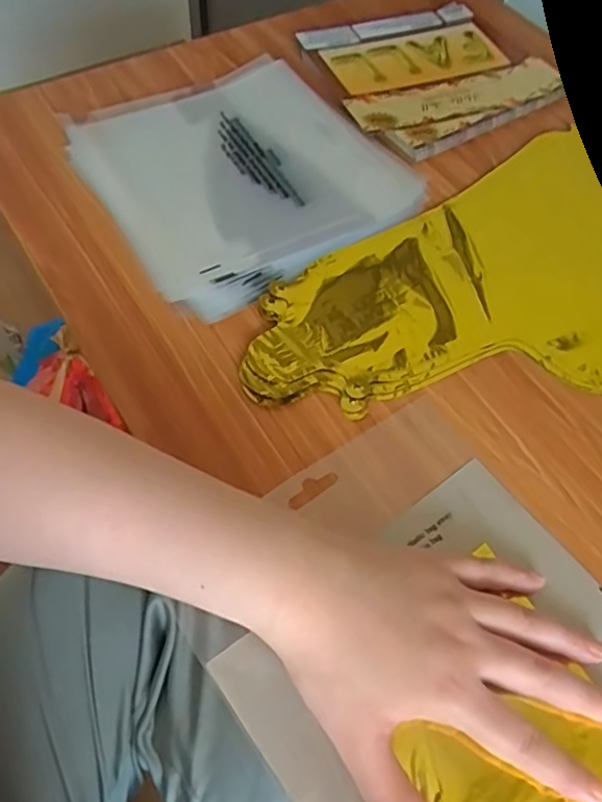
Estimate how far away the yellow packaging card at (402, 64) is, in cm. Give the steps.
Opposite edges: (334, 77), (497, 47)
Physical size ≈ 15.2 cm
Size in the image = √((497 − 334)² + (77 − 47)²) = 166 px
Focal length ≈ 610 px
Depth = focal length × physical size / size in the image = 610 × 15.2 / 166 = 55.9 cm
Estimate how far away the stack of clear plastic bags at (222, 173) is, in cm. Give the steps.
Opposite edges: (155, 286), (394, 156)
Physical size ≈ 21.0 cm
Size in the image = √((394 − 155)² + (286 − 156)²) = 272 px
Depth = focal length × physical size / size in the image = 610 × 21.0 / 272 = 47.1 cm
